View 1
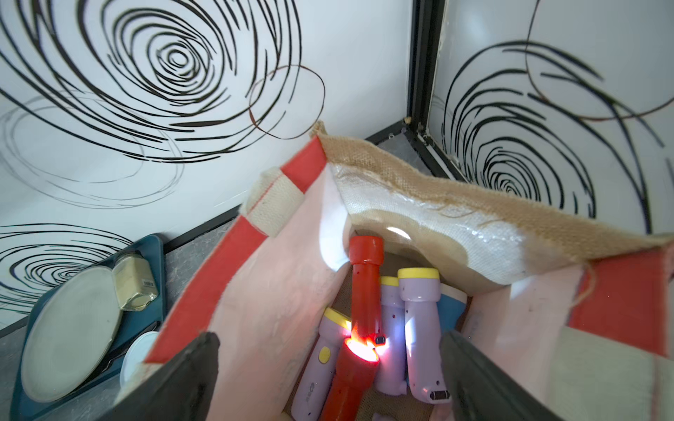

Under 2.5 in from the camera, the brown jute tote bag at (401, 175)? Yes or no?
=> No.
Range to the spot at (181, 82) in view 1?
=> Approx. 11.7 in.
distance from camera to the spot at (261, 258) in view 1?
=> Approx. 7.6 in.
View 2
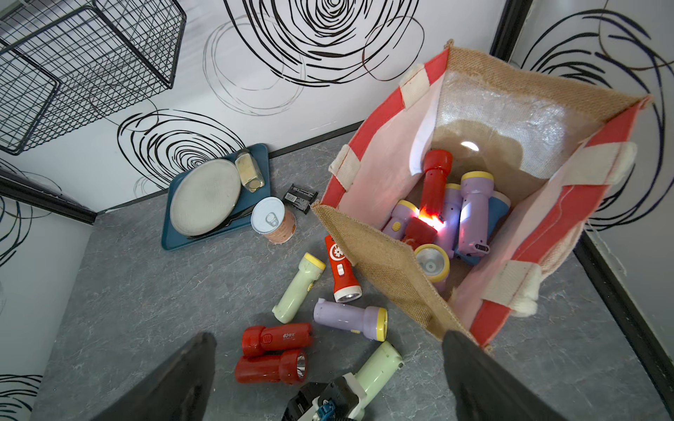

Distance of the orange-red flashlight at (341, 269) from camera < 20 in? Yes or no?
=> Yes.
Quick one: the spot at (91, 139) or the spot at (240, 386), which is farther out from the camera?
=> The spot at (91, 139).
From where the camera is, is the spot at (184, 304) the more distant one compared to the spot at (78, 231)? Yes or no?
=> No.
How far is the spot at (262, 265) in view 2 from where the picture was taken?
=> Approx. 19.8 in.
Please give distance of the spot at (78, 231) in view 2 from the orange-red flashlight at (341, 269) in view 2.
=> Approx. 33.3 in.
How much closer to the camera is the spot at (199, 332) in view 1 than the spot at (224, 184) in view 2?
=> 17.4 in.
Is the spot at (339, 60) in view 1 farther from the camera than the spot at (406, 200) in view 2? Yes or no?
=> No.
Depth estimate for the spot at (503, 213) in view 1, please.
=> Approx. 5.1 in.
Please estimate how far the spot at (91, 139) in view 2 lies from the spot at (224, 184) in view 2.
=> Approx. 12.6 in.
